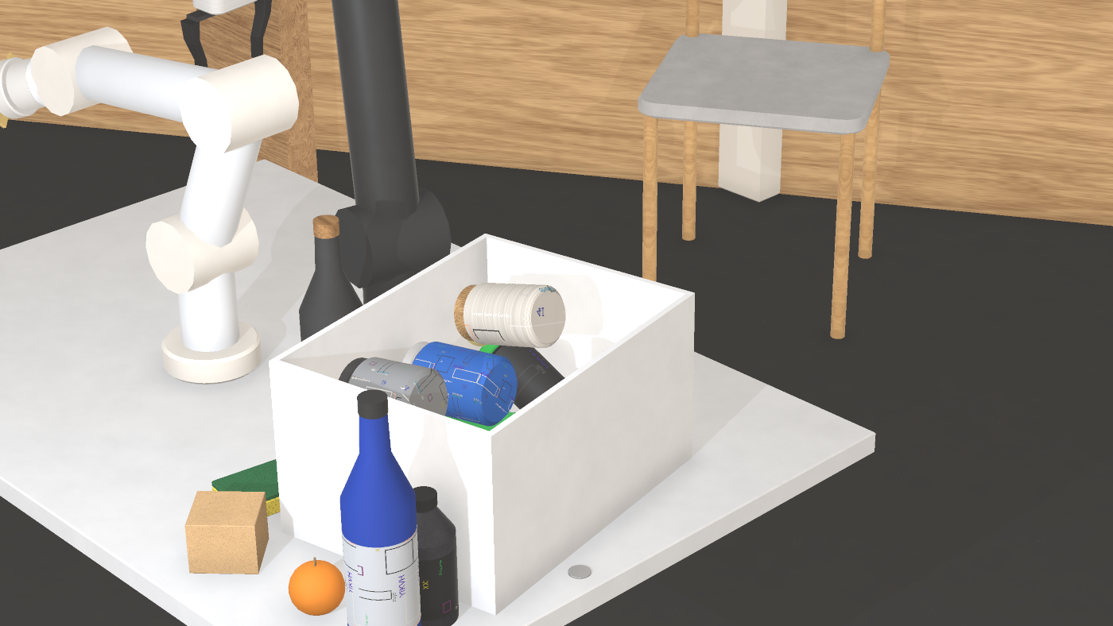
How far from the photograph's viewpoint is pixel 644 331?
251.3 cm

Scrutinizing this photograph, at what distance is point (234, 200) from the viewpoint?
2754 millimetres

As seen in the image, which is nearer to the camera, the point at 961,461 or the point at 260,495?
the point at 260,495

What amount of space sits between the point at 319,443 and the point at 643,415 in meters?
0.38

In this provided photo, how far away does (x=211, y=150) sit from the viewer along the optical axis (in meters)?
2.67

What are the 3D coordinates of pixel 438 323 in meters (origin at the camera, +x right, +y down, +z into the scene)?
(-0.142, 0.013, 2.694)

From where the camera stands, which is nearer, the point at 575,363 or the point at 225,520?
the point at 225,520

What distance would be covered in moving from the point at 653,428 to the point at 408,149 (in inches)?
18.51

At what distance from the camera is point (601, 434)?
8.168 ft

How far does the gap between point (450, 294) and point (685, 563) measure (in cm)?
113.1

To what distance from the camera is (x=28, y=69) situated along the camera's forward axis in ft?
9.97

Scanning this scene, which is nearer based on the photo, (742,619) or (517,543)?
(517,543)

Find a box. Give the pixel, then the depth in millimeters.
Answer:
[226, 532], 2448 millimeters

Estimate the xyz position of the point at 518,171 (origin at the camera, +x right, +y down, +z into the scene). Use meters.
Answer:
(-0.087, -0.327, 5.165)

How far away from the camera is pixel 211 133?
2657mm

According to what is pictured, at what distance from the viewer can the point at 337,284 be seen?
102.54 inches

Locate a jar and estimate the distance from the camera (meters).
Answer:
(510, 314), 2.547 meters

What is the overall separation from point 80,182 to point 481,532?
3.00m

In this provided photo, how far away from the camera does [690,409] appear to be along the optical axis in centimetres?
265.5
